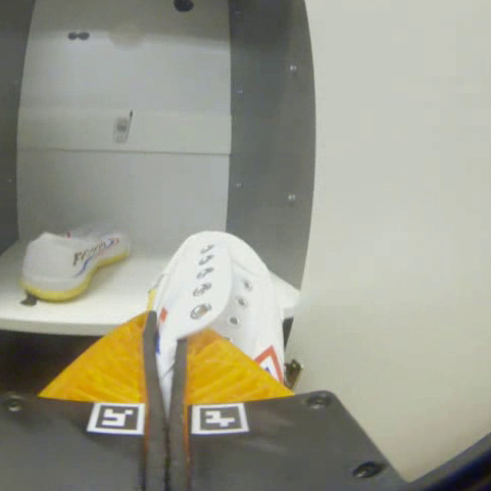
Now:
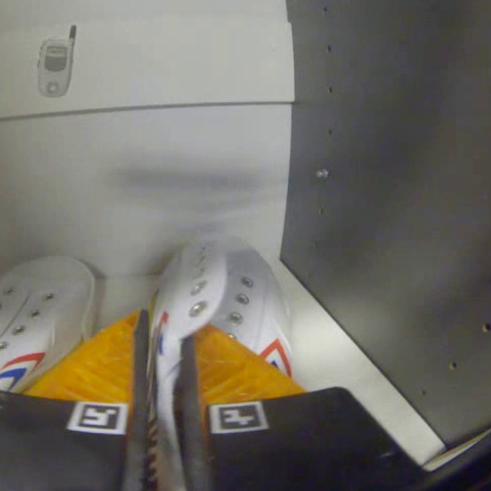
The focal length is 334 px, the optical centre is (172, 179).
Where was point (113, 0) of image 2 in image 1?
[151, 100]
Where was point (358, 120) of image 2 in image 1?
[251, 158]
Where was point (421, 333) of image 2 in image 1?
[276, 235]
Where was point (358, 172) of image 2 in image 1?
[251, 179]
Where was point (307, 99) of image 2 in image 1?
[236, 154]
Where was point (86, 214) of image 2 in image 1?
[126, 202]
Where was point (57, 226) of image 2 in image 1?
[110, 207]
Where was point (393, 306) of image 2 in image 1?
[266, 230]
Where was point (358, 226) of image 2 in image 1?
[252, 202]
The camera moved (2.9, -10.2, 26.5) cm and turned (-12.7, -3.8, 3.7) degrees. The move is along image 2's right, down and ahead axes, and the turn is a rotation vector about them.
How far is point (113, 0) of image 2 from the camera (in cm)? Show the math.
Match in image 1: (151, 100)
Lens distortion: too large to triangulate
Depth ≈ 20.8 cm
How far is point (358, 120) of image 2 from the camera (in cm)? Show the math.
Match in image 1: (251, 158)
Lens distortion: too large to triangulate
Depth ≈ 16.6 cm
